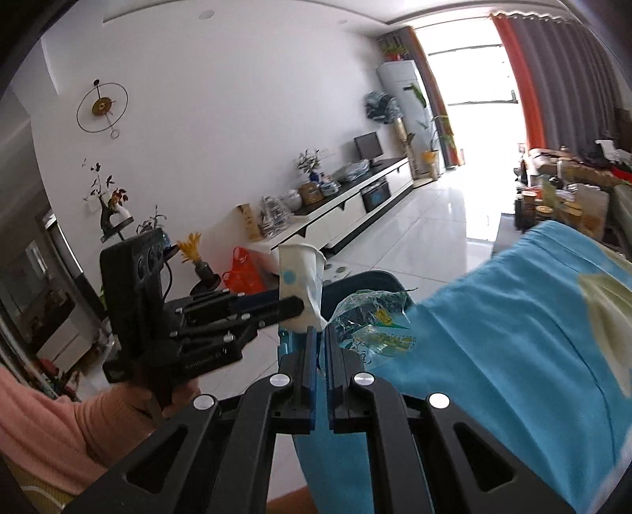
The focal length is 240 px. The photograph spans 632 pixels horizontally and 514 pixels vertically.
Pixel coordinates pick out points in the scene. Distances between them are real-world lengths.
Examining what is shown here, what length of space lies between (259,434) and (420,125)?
345.0cm

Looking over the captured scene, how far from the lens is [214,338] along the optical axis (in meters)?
0.15

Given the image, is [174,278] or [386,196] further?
[386,196]

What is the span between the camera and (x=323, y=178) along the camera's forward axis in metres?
2.07

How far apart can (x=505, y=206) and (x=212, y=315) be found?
245.6cm

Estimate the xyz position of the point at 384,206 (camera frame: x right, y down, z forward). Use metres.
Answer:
(0.654, -0.671, 2.278)

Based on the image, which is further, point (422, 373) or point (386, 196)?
point (386, 196)

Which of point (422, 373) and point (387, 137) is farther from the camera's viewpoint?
point (387, 137)

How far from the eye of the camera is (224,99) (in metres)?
1.43

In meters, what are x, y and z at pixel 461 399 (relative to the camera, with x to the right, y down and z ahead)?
(0.108, 0.095, 0.143)

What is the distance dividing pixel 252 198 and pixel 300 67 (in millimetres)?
1494

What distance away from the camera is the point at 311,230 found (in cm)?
178.3

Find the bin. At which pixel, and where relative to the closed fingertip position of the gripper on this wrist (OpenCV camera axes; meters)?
(379,282), offset (0.101, -0.023, 0.271)

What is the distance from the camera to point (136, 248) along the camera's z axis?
132 millimetres

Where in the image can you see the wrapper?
(371,320)

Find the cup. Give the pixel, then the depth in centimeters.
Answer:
(300, 272), 21.0 centimeters

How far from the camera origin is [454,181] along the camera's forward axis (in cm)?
254.9

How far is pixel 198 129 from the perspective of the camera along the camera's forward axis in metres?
1.38

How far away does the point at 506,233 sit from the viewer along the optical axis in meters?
0.79

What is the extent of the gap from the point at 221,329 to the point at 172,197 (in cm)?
163.3
